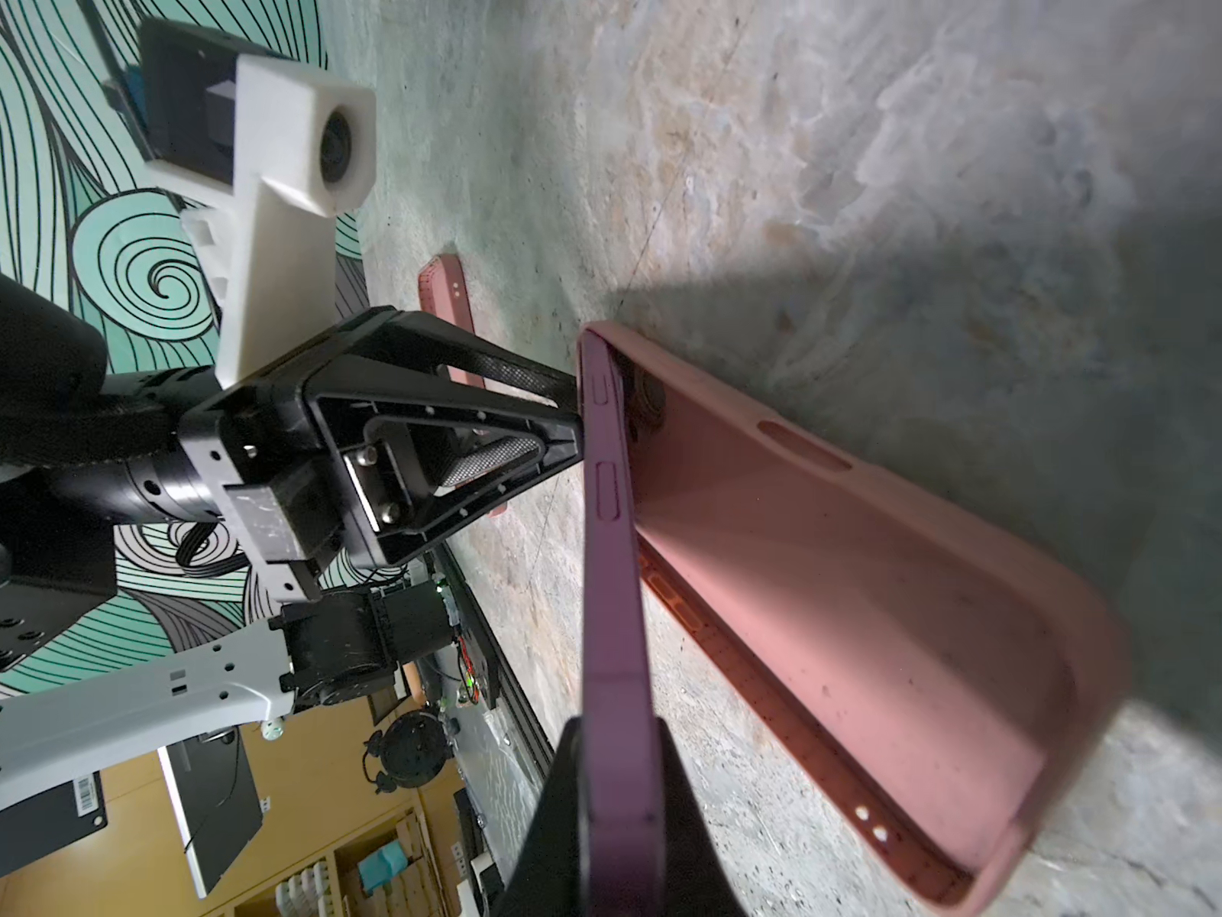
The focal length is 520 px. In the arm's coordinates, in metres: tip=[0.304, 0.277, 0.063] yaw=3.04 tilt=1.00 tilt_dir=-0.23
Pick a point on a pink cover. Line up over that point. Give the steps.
Pink cover: pixel (917, 647)
Spot straight below the gripper: (804, 630)
Gap right in the image ≈ 0.025 m
Gap up in the image ≈ 0.014 m, ignoring height (the point only appears below the landing spot because of the viewpoint)
Image right, in the arm's axes = (cos(yaw), sin(yaw)) = (cos(3.04), sin(3.04)) = (-0.995, 0.101)
Image up, in the arm's axes = (-sin(yaw), cos(yaw)) = (-0.101, -0.995)
Move = gap right × image right + gap up × image up = 0.025 × (-0.995, 0.101) + 0.014 × (-0.101, -0.995) = (-0.026, -0.011) m
Target = tip + move = (0.304, 0.277) + (-0.026, -0.011) = (0.278, 0.266) m
Distance to move = √((-0.026)² + (-0.011)²) = 0.028 m
Already lined up (within 0.02 m)? 0.028 ≥ 0.02, so no
